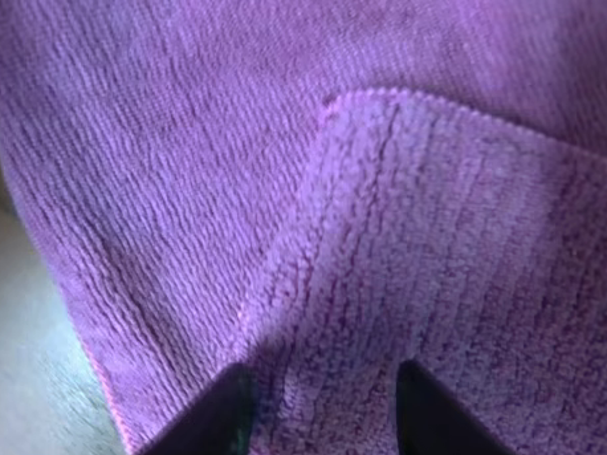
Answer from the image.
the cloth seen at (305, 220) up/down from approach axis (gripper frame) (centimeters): up: 3
